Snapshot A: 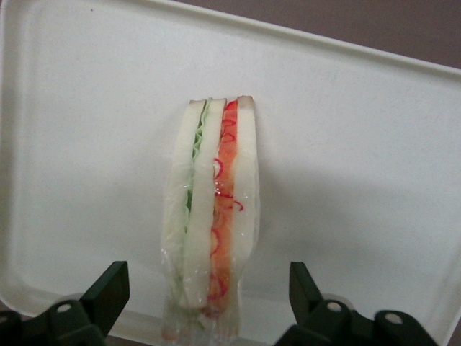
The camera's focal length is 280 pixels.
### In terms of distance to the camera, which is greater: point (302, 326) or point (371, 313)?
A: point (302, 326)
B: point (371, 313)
B: point (371, 313)

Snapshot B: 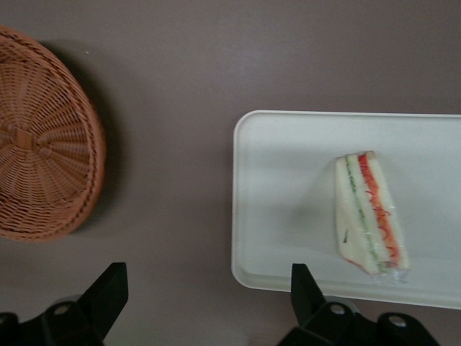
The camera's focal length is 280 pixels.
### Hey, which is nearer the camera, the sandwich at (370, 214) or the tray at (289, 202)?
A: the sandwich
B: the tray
A: the sandwich

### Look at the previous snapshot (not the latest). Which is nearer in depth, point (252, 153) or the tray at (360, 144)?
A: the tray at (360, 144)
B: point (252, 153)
B: point (252, 153)

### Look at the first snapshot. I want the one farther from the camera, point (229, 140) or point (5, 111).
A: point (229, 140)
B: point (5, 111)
B: point (5, 111)

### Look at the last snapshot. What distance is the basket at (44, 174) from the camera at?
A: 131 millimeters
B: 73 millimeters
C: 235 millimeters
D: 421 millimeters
D: 421 millimeters

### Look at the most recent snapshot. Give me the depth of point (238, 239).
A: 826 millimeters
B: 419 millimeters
B: 419 millimeters

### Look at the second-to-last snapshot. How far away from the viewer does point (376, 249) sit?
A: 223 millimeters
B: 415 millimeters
A: 223 millimeters

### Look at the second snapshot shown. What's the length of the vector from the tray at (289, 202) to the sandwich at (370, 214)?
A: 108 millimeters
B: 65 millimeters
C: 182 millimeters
A: 108 millimeters

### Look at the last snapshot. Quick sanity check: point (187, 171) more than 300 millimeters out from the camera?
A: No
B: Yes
B: Yes

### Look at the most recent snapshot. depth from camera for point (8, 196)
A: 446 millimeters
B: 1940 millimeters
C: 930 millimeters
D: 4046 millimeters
A: 446 millimeters

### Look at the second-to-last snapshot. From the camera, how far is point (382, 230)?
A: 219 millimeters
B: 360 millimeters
A: 219 millimeters

